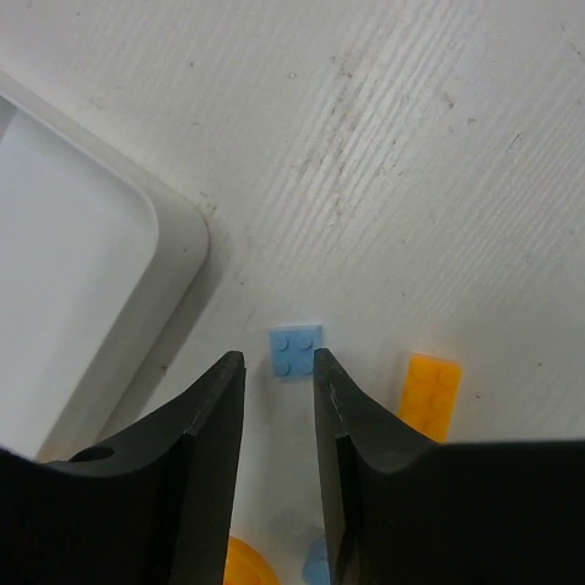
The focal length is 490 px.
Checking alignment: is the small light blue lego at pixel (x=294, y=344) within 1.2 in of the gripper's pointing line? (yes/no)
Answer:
Yes
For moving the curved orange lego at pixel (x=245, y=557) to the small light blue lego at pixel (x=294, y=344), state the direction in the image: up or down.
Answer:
Up
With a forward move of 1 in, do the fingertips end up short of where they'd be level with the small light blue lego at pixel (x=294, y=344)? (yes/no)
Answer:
No
